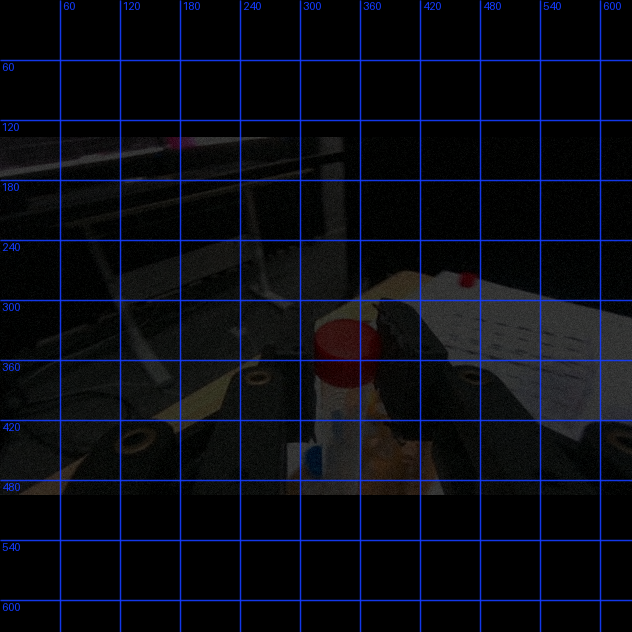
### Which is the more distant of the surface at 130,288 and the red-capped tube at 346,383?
the surface at 130,288

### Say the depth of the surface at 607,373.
approx. 0.404 m

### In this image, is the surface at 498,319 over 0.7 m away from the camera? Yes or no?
no

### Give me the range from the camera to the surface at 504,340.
approx. 0.370 m

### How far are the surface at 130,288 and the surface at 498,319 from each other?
approx. 1.593 m

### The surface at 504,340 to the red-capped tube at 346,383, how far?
approx. 0.351 m

